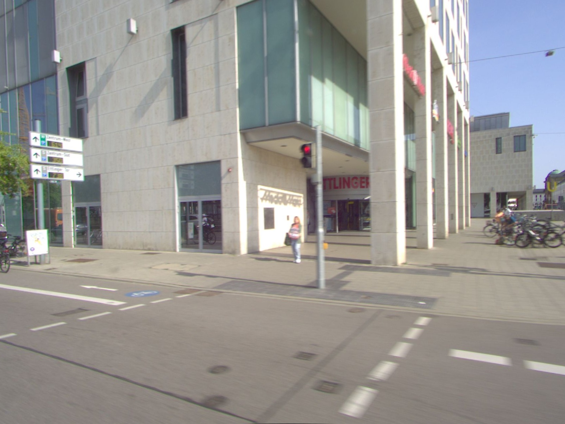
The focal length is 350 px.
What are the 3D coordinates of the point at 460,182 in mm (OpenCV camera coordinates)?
(14284, -2240, 27664)

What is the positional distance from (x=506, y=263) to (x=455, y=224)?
1326 cm

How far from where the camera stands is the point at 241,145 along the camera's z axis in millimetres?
13446

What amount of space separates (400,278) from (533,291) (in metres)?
2.72

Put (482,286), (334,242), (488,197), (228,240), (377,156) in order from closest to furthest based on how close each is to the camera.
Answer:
(482,286)
(377,156)
(228,240)
(334,242)
(488,197)

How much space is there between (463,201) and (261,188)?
2009 centimetres

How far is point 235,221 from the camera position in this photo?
13.3 metres

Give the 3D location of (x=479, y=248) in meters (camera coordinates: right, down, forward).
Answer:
(8.69, 1.55, 15.18)

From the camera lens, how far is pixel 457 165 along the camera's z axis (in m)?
27.7

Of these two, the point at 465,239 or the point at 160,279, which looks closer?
the point at 160,279

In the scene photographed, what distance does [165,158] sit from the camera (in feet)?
49.6

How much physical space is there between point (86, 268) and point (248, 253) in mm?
5711

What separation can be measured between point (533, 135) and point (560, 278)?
6215 cm

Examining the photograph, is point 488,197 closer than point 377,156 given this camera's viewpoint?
No

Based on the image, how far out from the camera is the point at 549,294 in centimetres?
677

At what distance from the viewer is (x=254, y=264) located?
37.8 ft

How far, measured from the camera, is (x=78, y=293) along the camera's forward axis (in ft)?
26.6

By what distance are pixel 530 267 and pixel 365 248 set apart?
667 centimetres

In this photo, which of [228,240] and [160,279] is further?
[228,240]

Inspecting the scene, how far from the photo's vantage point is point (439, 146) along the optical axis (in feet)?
62.8

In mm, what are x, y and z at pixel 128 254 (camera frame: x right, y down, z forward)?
(-6715, 1761, 15157)

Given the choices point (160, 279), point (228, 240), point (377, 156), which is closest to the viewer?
point (160, 279)

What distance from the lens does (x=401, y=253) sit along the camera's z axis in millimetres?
10854
